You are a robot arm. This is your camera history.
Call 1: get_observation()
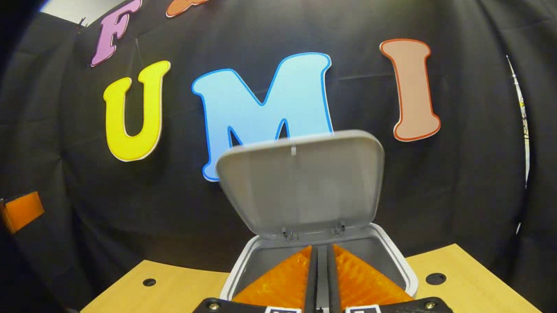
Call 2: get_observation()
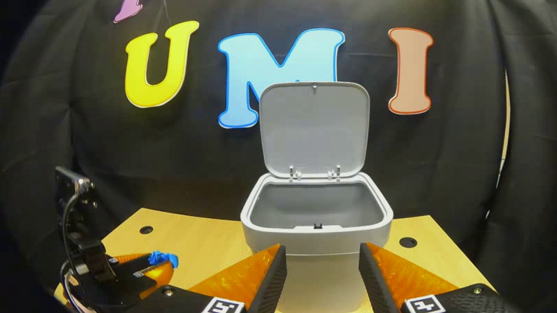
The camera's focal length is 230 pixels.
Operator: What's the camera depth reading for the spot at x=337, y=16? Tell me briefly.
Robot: Looks like 468mm.
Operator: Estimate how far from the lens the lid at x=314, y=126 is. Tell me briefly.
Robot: 368mm or so.
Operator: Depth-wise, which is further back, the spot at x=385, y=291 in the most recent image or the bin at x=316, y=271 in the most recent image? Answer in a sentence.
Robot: The more distant is the bin at x=316, y=271 in the most recent image.
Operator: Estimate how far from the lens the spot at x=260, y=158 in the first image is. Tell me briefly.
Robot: Depth: 223mm.
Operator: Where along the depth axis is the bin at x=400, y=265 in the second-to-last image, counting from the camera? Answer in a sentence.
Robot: That's 180mm.
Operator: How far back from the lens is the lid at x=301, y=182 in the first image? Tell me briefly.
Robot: 240mm.
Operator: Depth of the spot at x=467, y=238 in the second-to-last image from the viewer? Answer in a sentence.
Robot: The camera is 435mm from the spot at x=467, y=238 in the second-to-last image.
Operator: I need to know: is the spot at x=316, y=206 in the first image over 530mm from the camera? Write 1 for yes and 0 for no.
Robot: 0
